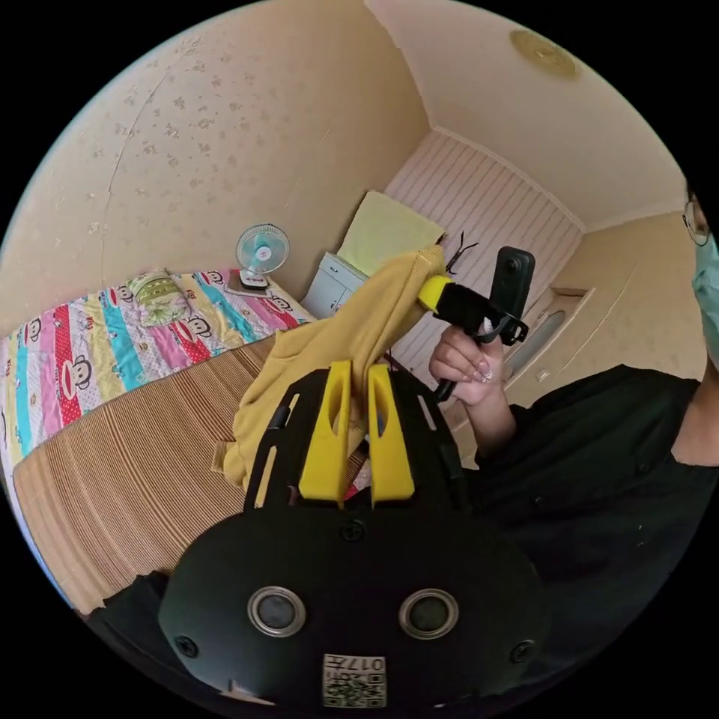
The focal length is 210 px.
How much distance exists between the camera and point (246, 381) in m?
1.24

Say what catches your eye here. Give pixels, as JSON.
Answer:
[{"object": "green patterned pillow", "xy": [158, 296]}, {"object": "pale cabinet", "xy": [333, 285]}, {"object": "white panelled wall", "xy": [478, 216]}, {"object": "small fan", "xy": [261, 255]}, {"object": "round medallion", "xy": [542, 51]}, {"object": "bed", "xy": [112, 464]}]
